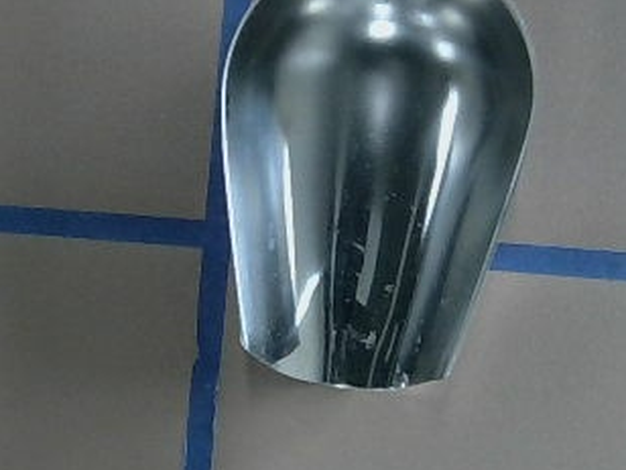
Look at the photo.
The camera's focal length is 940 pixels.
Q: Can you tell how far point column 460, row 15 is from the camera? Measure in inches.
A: 11.3 inches.
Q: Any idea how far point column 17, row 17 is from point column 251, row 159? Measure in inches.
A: It's about 4.4 inches.
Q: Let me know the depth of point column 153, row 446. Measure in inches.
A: Depth: 13.2 inches.
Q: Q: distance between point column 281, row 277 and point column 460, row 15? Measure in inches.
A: That's roughly 4.0 inches.
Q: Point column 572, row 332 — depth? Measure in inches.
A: That's 13.1 inches.
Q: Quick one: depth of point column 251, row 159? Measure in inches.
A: 12.0 inches from the camera.
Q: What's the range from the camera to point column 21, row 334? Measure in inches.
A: The camera is 13.3 inches from point column 21, row 334.
